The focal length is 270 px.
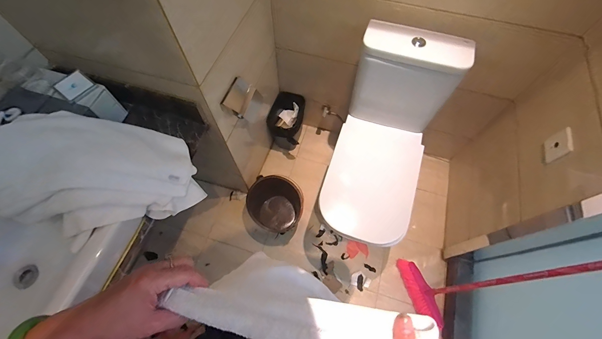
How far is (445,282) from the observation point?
1243mm

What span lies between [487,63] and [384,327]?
4.024ft

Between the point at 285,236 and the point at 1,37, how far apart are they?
1.231 m

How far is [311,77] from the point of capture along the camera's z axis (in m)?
1.383

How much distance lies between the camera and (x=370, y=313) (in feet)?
0.976

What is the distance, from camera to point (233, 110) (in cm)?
95.0

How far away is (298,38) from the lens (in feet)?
3.993

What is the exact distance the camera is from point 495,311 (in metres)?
1.003

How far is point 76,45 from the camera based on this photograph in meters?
0.885

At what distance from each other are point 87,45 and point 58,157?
1.649 ft

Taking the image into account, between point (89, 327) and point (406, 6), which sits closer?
point (89, 327)

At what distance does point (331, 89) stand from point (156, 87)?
86.3 cm

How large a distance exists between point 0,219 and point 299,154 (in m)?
1.226

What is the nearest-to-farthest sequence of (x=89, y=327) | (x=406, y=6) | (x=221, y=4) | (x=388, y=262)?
(x=89, y=327), (x=221, y=4), (x=406, y=6), (x=388, y=262)

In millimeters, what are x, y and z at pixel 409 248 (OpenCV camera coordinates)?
(551, 401, 1361)

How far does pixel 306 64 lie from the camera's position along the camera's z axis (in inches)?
52.48

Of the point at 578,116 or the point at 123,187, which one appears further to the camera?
the point at 578,116

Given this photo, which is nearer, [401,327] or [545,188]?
[401,327]

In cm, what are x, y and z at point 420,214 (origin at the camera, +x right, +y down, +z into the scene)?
(65.6, 24.8, 146.4)

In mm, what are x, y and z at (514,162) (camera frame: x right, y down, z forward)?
(759, -25, 951)

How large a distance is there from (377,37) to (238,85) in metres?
0.505

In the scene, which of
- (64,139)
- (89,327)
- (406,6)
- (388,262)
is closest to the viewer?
(89,327)

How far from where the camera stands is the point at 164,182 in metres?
0.713
